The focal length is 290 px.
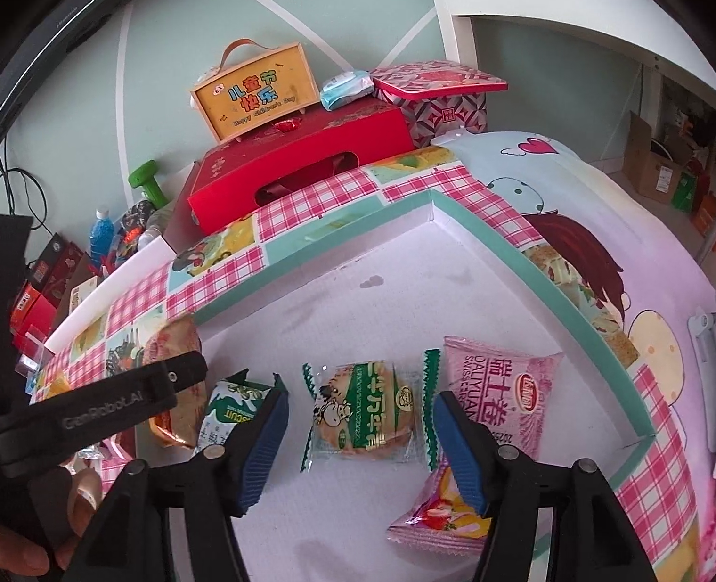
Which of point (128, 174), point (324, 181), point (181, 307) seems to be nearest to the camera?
point (181, 307)

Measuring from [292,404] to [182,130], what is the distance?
1.988 feet

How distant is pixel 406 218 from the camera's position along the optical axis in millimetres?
230

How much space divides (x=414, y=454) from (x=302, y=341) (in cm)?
10.6

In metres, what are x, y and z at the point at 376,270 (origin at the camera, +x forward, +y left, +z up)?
(0.219, -0.014, 0.015)

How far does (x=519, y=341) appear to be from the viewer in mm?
152

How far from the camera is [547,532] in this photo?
0.268ft

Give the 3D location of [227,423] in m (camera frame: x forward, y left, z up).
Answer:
(0.142, 0.076, -0.075)

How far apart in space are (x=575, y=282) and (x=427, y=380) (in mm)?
131

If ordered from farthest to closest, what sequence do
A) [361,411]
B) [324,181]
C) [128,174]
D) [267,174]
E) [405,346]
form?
[128,174], [267,174], [324,181], [405,346], [361,411]

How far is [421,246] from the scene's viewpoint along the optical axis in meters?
0.221

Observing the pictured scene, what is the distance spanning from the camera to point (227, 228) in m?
0.301

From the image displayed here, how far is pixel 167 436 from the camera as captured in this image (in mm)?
139

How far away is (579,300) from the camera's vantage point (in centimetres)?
15.4

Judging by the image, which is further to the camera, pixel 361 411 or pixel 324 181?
pixel 324 181

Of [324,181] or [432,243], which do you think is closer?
[432,243]

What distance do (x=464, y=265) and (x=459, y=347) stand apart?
0.263ft

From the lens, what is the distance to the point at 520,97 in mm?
600

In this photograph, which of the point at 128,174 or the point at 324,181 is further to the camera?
the point at 128,174

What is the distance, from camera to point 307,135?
36.0cm

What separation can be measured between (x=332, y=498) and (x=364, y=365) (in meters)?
0.076

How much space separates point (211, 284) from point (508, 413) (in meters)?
0.264

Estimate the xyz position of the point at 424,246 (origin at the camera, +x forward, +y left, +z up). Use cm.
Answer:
(22.1, -5.1, 3.5)
